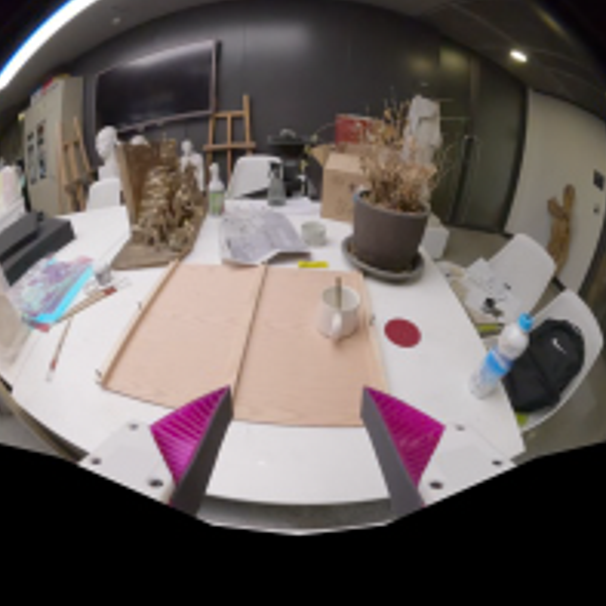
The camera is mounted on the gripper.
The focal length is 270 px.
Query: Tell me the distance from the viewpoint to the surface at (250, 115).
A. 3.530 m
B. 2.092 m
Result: B
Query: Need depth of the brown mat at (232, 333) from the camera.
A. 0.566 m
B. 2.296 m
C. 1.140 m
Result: A
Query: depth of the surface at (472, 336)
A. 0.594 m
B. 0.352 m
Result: A
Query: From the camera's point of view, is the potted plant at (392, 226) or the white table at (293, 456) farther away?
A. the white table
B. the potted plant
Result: B
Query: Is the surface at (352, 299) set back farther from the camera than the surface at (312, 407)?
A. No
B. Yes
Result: B
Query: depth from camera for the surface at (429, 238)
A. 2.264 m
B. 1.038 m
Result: A
